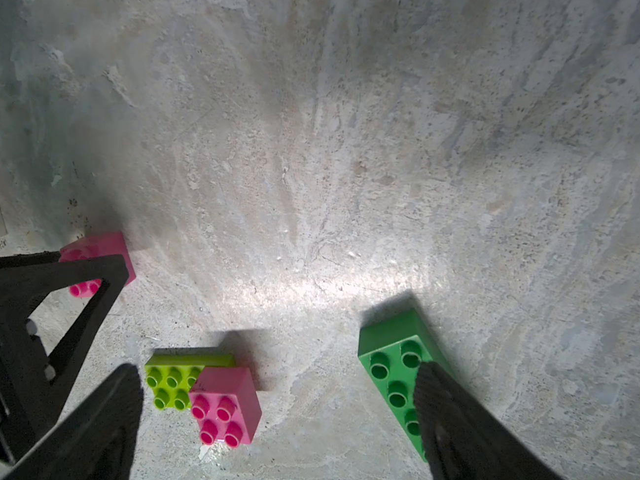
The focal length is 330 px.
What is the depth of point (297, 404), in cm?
20.5
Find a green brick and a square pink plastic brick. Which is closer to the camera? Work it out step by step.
Green brick: at (173, 371), depth ≈ 21.4 cm
Square pink plastic brick: at (226, 408), depth ≈ 17.8 cm
Compare the depths: 17.8 < 21.4
Closer to the camera: square pink plastic brick
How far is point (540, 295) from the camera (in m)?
0.151
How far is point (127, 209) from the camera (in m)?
0.205
